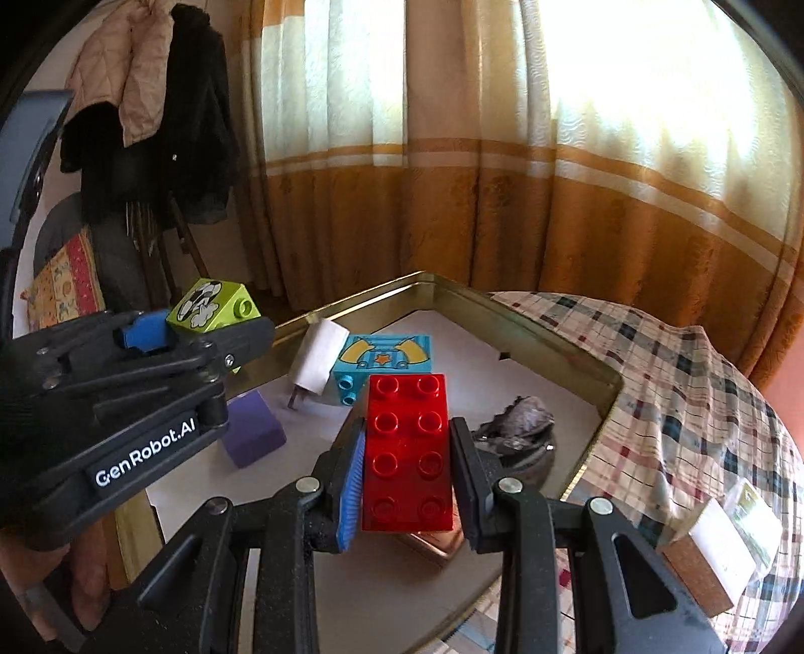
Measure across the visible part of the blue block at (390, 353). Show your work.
Physical size ≈ 7.0 cm
Edge pixels: (333, 377), (429, 338)
Apparent size = √((429 − 333)² + (377 − 338)²) = 104 px
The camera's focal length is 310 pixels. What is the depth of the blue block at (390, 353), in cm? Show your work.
Depth = focal length × physical size ÷ apparent size = 310 × 7.0 ÷ 104 = 20.9 cm
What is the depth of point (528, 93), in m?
0.415
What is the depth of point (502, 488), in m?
0.074
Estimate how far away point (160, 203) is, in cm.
81.0
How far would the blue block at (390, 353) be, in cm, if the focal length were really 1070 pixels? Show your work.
Depth = focal length × physical size ÷ apparent size = 1070 × 7.0 ÷ 104 = 72.0 cm
